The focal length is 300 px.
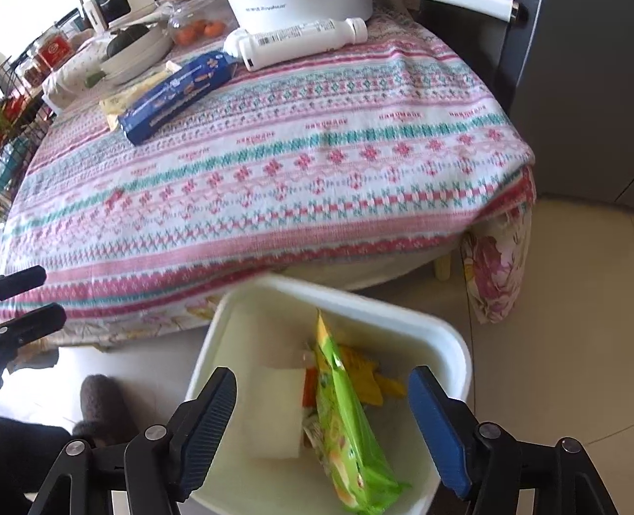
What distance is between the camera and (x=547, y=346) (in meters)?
0.415

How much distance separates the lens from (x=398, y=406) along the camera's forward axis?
0.327 m

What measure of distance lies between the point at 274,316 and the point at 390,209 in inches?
6.80

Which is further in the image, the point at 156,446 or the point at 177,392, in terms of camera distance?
the point at 177,392

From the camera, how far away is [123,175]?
303 mm

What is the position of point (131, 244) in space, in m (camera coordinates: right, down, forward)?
(-0.179, -0.017, 0.254)

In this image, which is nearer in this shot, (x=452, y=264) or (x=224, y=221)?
(x=224, y=221)

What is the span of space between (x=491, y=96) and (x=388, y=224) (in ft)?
0.645

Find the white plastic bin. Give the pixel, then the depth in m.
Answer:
[444, 341], 0.228 m

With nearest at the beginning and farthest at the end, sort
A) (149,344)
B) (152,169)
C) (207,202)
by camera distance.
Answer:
1. (207,202)
2. (152,169)
3. (149,344)

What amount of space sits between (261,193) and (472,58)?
49.9 cm

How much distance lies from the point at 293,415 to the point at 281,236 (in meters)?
0.228

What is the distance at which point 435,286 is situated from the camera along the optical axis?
497 mm

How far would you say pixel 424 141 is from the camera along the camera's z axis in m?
0.239

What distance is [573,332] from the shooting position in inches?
16.23

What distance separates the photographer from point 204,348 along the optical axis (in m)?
0.244

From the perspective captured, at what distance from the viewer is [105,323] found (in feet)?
0.883

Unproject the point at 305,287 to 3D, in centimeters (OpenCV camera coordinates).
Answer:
(-0.9, 2.6, 25.5)
